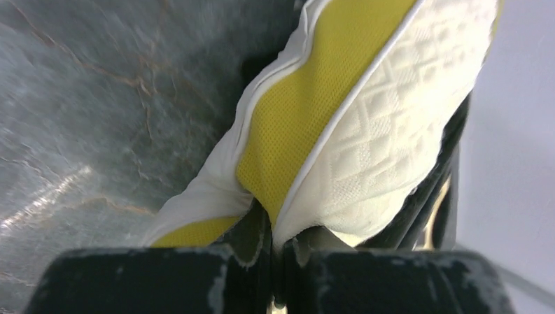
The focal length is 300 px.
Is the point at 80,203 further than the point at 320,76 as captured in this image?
Yes

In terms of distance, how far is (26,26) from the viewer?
0.587 ft

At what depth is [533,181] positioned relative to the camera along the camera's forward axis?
62.5 cm

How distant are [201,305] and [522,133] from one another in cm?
73.3

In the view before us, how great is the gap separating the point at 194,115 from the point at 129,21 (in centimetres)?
8.4

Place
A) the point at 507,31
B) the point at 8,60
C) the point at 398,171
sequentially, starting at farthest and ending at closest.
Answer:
the point at 507,31 → the point at 8,60 → the point at 398,171

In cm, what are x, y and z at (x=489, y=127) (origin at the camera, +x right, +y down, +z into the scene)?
(44.3, -6.1, 61.7)

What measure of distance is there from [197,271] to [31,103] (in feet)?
0.729

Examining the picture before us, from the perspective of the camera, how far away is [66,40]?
7.56 inches

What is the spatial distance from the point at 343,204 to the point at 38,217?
8.86 inches

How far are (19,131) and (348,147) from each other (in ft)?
0.686

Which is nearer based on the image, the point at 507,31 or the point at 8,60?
the point at 8,60

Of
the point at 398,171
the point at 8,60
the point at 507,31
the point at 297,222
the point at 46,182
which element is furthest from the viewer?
the point at 507,31

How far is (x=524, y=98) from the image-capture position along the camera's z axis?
1.738ft

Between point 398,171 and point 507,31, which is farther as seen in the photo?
point 507,31

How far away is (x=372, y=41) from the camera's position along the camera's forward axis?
0.114 meters

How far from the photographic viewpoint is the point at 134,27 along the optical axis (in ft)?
0.695

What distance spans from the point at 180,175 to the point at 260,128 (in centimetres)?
18.8

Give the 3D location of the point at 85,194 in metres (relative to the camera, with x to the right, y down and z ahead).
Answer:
(-0.145, 0.029, 0.230)

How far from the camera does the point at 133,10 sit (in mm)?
208

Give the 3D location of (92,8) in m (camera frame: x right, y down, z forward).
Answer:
(-0.119, -0.096, 0.194)

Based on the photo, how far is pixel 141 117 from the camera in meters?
0.236

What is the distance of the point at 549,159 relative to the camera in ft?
1.876
